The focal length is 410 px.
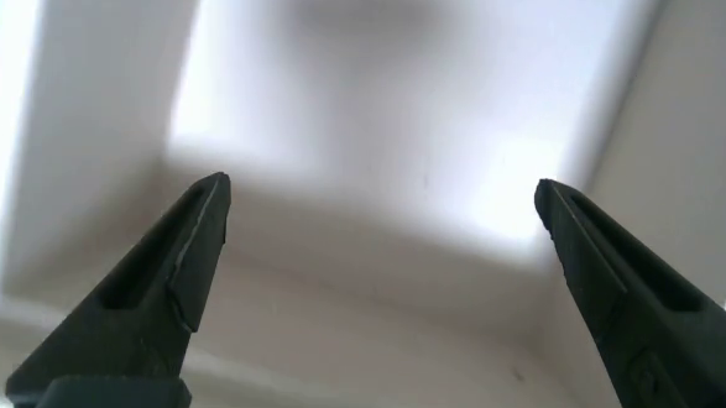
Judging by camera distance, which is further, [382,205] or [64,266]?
[382,205]

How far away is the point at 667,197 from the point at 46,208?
1.087 feet

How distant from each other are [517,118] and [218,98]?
0.230 metres

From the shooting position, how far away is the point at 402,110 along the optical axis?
12.30 inches

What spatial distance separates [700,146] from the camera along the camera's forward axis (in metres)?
0.214

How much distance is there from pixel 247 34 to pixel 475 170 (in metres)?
0.202

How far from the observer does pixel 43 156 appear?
0.635ft

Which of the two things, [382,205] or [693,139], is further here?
[382,205]

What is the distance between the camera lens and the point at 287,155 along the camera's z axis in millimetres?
318

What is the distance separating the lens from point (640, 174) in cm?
25.2

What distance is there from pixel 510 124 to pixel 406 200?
0.099 metres

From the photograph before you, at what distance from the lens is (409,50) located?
0.304 metres

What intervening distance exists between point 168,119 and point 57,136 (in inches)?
4.41

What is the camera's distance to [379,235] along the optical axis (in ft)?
1.089

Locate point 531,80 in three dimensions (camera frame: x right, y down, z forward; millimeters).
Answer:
(127, -94, 308)

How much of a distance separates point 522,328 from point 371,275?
132 millimetres

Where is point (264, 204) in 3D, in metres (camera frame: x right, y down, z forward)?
(-0.079, 0.000, 0.326)

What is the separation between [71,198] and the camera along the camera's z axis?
8.81 inches

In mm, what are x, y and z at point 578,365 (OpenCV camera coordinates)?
(142, 106, 270)

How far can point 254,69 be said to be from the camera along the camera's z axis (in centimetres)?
30.4

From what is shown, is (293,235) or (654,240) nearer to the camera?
(654,240)
